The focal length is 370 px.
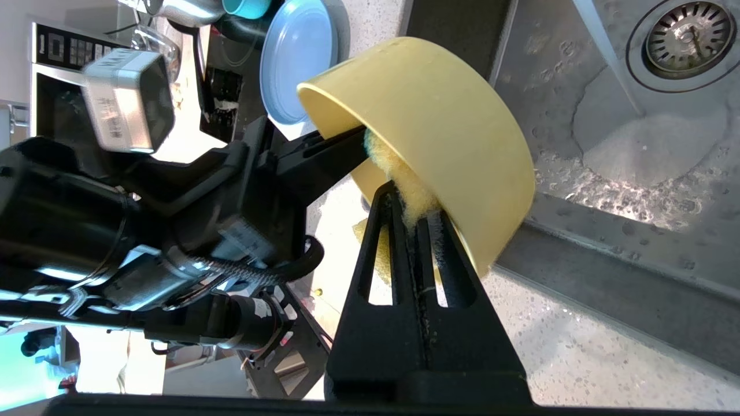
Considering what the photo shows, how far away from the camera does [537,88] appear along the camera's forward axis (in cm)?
53.5

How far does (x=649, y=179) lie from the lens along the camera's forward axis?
1.447ft

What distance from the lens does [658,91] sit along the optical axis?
43.2 cm

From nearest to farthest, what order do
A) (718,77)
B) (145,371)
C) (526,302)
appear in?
(526,302)
(718,77)
(145,371)

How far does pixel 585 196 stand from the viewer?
49.2cm

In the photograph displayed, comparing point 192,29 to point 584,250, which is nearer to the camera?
point 584,250

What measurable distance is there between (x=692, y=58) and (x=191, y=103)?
999 mm

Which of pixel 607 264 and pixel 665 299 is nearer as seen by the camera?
pixel 665 299

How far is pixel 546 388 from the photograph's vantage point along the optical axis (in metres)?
0.333

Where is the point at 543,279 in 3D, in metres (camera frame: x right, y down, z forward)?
(0.168, 0.067, 0.361)

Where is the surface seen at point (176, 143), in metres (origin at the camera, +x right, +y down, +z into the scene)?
(-0.557, -0.197, 1.060)

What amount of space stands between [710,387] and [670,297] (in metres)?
0.148

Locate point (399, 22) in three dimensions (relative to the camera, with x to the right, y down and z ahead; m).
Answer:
(0.036, -0.235, 0.459)

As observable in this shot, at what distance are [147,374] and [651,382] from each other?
1600 millimetres

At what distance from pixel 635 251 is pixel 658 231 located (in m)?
0.034

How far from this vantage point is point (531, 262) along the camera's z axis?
0.421m

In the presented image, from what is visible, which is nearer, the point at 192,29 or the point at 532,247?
the point at 532,247

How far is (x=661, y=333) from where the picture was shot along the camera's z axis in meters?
0.299

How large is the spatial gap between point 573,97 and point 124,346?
1780mm

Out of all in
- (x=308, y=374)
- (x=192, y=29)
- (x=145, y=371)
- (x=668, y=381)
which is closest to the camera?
(x=668, y=381)

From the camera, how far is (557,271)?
1.346 feet

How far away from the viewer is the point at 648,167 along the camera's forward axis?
44.1 centimetres

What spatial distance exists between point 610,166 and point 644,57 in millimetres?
133
